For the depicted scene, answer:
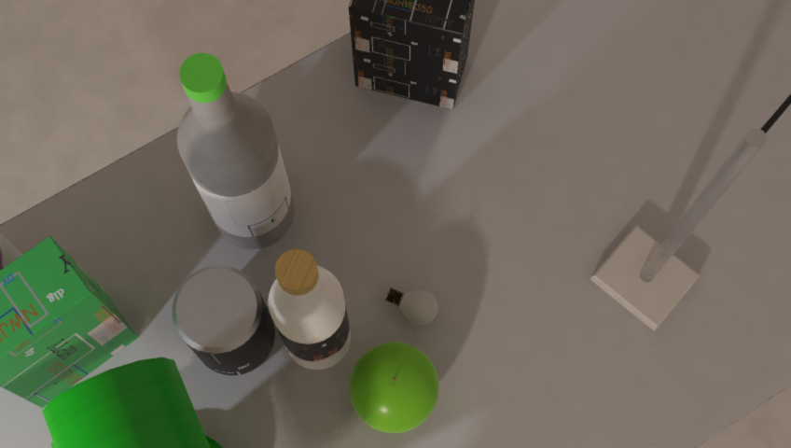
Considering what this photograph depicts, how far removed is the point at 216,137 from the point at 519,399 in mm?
369

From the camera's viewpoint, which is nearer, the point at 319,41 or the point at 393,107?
the point at 393,107

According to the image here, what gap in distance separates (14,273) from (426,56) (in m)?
0.39

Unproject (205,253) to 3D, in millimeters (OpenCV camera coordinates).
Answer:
(-176, 27, 1055)

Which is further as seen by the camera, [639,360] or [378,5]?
[639,360]

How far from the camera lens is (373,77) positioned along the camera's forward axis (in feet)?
3.52

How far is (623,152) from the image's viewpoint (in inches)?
42.71

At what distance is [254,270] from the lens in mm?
1050

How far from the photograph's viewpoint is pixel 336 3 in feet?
6.27

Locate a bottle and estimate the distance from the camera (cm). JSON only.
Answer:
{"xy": [233, 157], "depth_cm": 86.2}

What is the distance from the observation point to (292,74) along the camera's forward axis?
43.72 inches

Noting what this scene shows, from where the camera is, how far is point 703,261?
105.2 centimetres

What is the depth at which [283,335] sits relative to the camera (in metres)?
0.92

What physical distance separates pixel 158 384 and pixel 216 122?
205 mm

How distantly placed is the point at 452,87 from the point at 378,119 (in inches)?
3.44

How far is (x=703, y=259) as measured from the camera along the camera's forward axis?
105.3cm

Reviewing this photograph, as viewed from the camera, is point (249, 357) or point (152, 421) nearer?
point (152, 421)

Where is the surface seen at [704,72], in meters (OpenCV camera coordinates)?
(0.302, -0.148, 1.110)
